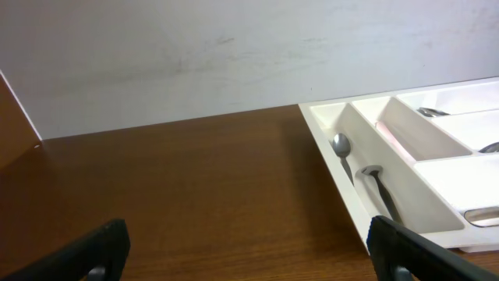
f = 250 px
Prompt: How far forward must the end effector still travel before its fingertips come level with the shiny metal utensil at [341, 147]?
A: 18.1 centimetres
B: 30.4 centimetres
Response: B

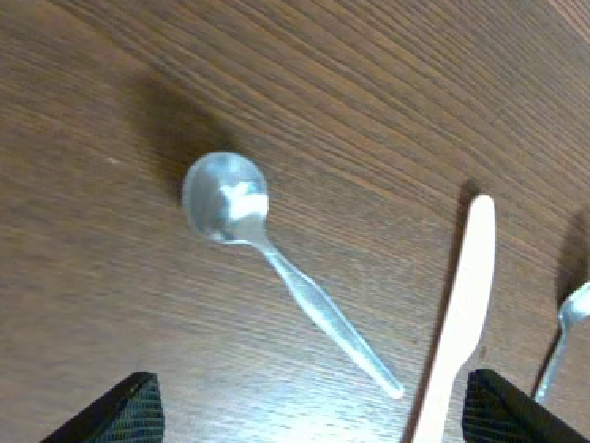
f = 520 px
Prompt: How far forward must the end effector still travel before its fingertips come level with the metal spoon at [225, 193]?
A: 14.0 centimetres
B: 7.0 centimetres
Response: B

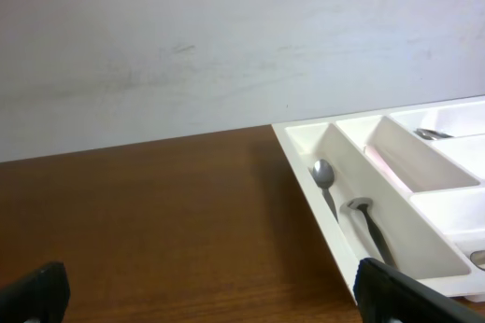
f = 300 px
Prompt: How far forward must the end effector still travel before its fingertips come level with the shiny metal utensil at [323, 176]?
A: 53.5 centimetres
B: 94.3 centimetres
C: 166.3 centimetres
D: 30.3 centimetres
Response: D

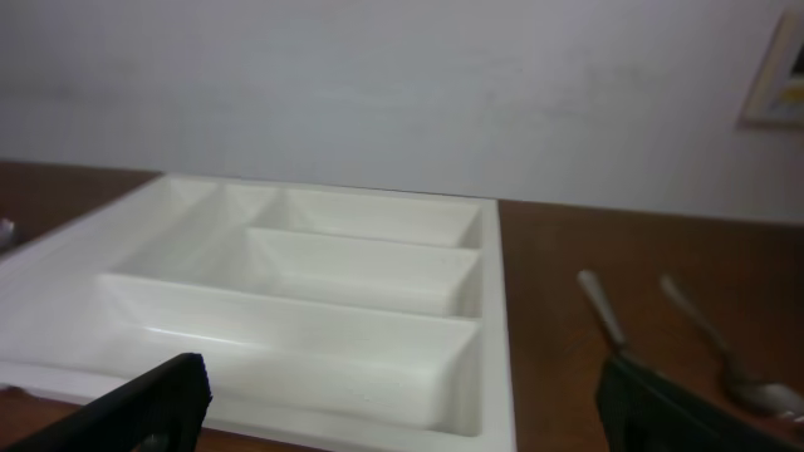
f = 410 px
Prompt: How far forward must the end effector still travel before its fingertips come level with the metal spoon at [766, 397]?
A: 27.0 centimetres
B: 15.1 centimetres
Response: B

